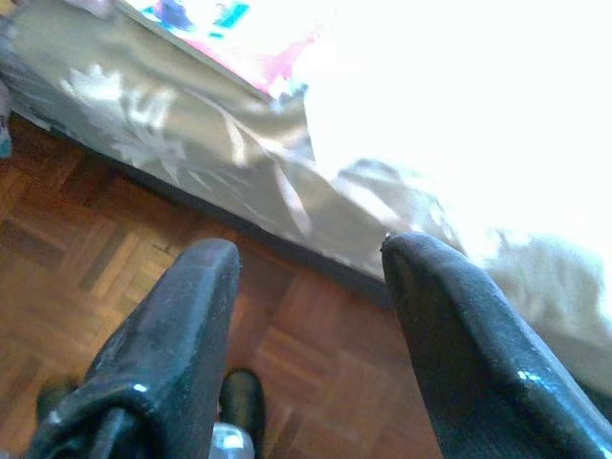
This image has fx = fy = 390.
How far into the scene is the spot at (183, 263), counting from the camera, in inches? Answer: 3.1 inches
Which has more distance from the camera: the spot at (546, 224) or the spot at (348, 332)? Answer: The spot at (348, 332)
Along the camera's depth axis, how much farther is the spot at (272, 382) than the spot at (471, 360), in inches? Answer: 24.1 inches
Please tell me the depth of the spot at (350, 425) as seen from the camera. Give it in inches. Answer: 26.2 inches
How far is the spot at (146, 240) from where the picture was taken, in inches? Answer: 27.1 inches
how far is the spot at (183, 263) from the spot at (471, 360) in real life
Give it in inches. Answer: 2.2 inches
